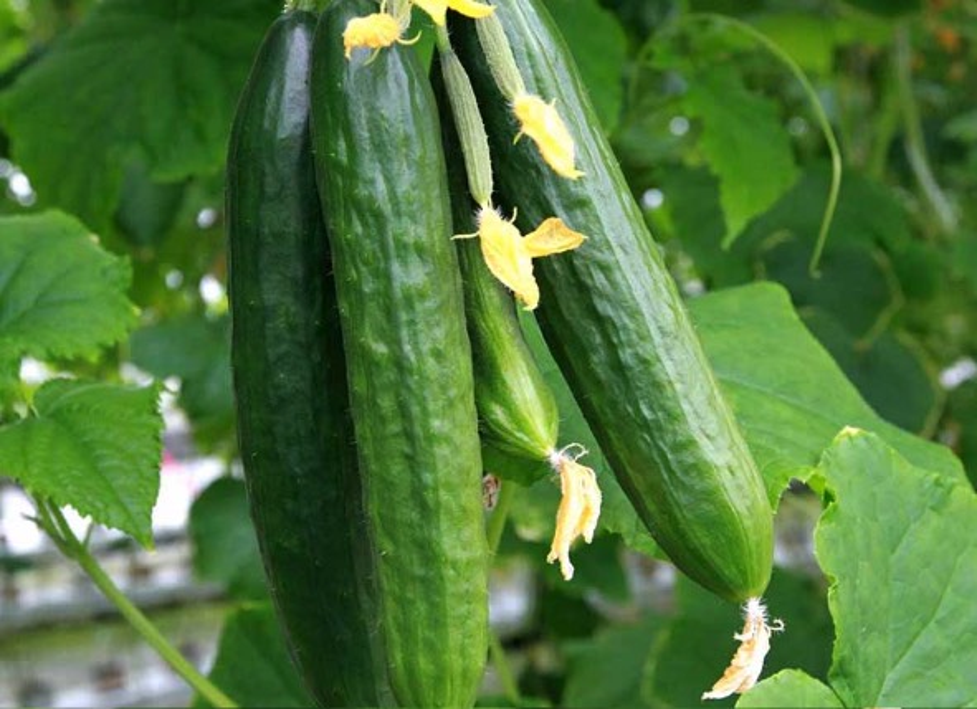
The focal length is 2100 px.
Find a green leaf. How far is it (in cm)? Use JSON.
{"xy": [789, 385], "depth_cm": 84.0}
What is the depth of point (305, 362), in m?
0.68
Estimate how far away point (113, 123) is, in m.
1.08
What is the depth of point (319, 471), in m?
0.68
